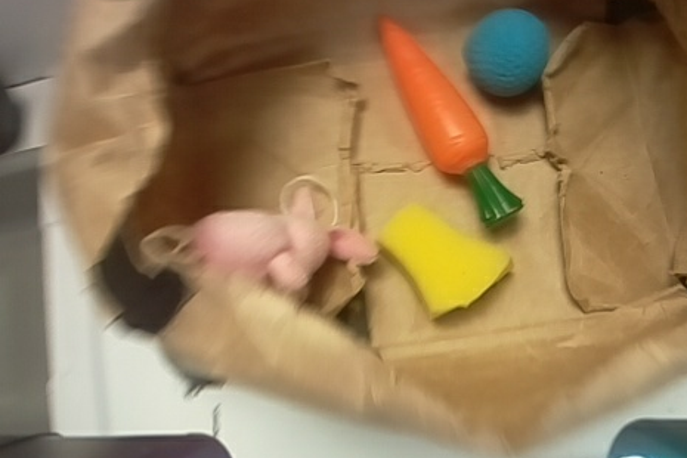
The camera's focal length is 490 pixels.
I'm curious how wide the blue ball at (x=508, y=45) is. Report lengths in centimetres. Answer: Roughly 3.9 cm.
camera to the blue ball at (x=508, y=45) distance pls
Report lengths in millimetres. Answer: Roughly 226 mm.
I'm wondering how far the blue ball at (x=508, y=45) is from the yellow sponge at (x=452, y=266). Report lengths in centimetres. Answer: Roughly 10.9 cm.
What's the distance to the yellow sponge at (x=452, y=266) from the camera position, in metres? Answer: Roughly 0.223 m.
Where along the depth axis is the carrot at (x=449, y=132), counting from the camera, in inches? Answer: Roughly 9.1 in.
